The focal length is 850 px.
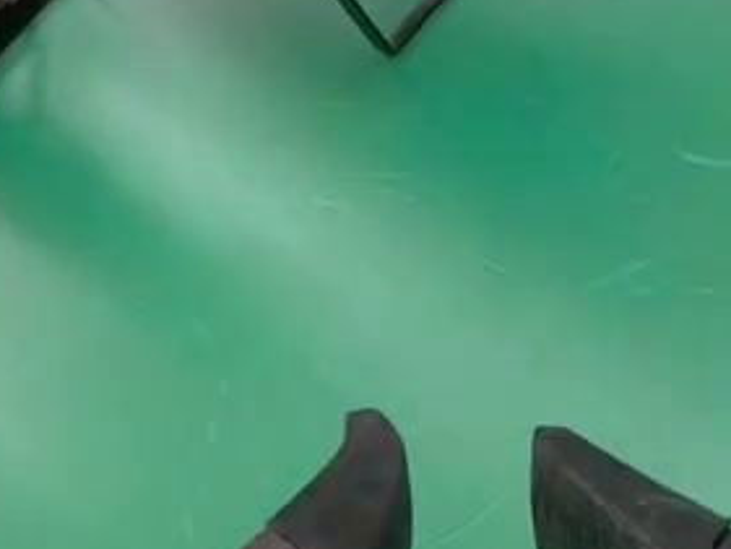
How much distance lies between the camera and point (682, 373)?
18.4 centimetres

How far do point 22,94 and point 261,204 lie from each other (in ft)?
1.071

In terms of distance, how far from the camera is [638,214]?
0.217 meters

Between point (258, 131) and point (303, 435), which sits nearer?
point (303, 435)

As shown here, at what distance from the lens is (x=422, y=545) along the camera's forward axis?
196 mm

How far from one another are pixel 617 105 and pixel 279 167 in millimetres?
139

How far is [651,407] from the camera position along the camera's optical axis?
7.23 inches

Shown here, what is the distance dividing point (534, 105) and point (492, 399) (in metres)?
0.105

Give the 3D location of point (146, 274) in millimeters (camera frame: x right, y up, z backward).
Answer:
(-89, 0, -346)

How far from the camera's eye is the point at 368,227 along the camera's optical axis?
11.00 inches

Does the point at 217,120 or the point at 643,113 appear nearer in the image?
the point at 643,113

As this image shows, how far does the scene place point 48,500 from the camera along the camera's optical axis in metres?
0.293

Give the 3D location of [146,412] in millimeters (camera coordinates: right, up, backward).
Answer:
(-75, -48, -290)

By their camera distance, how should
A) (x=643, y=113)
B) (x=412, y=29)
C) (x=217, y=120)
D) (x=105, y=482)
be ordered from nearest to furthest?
1. (x=643, y=113)
2. (x=105, y=482)
3. (x=412, y=29)
4. (x=217, y=120)

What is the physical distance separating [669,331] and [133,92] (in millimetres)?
356

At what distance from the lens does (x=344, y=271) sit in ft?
0.895

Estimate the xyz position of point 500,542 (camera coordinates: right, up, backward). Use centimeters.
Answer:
(3.0, -6.0, -18.4)

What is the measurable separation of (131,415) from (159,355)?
2.4 cm

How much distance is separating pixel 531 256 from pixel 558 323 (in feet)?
0.085

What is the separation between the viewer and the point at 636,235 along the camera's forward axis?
0.214 metres

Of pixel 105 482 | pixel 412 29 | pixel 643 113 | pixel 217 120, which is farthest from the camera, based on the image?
pixel 217 120

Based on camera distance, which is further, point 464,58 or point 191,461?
point 464,58

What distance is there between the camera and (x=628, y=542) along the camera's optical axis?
0.072 meters
